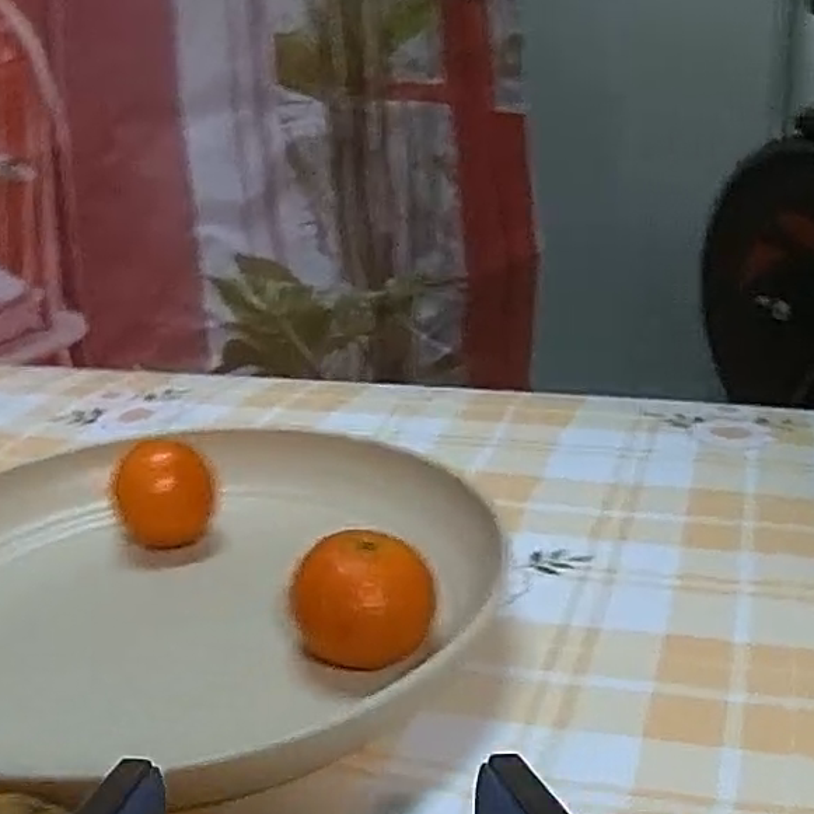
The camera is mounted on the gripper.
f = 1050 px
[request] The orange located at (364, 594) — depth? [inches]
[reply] 10.0 in.
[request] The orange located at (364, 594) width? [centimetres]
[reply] 3.6 cm.
